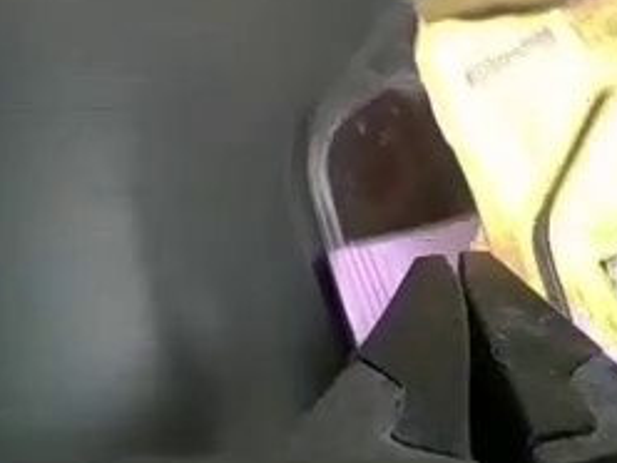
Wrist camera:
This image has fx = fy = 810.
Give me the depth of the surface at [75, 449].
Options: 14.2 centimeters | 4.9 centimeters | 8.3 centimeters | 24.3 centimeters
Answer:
14.2 centimeters
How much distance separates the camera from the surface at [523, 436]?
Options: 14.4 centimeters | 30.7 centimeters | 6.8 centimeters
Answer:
6.8 centimeters
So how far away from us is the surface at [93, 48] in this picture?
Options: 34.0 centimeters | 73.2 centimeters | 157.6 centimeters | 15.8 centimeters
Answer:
15.8 centimeters
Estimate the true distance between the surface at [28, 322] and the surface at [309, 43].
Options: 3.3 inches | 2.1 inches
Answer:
3.3 inches
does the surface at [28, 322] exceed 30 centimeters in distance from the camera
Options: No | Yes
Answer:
No
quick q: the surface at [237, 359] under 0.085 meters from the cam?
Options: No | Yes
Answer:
No
